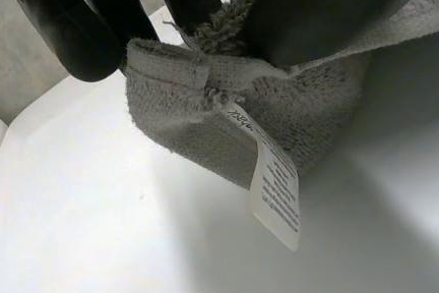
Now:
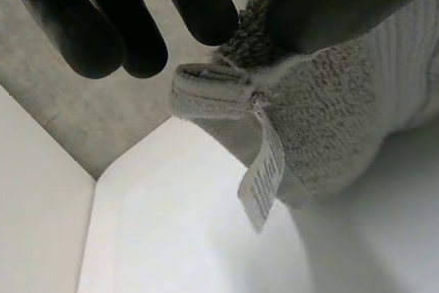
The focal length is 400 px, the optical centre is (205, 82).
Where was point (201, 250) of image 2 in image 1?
[95, 183]
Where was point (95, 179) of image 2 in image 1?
[6, 124]
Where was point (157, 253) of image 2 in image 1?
[50, 191]
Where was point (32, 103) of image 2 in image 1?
out of view
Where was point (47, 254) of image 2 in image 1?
out of view
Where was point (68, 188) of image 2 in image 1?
out of view
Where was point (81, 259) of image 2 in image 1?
out of view
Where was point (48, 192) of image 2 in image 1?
out of view
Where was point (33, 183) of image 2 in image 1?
out of view
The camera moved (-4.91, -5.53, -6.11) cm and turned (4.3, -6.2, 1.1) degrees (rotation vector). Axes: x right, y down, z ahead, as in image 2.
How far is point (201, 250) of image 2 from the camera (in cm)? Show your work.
Match in image 1: (95, 183)
Lens distortion: small
Without the rotation = (95, 183) rotated by (-4.3, 6.2, -1.1) degrees = (141, 215)
Parallax in x = 141 − 201 = -60 px
Pixels from centre = 141 − 205 = -64 px
Depth = (focal length × move right − pixels from centre × move ahead) / parallax = (400 × (-4.91) − (-64) × (-6.11)) / (-60) = (-1964 − 391.04) / (-60) = -2355.04 / (-60) = 39.3 cm
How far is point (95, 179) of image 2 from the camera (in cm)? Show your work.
Match in image 1: (6, 124)
Lens distortion: small
Without the rotation = (6, 124) rotated by (-4.3, 6.2, -1.1) degrees = (57, 155)
Parallax in x = 57 − 95 = -38 px
Pixels from centre = 57 − 205 = -148 px
Depth = (focal length × move right − pixels from centre × move ahead) / parallax = (400 × (-4.91) − (-148) × (-6.11)) / (-38) = (-1964 − 904.28) / (-38) = -2868.28 / (-38) = 75.5 cm
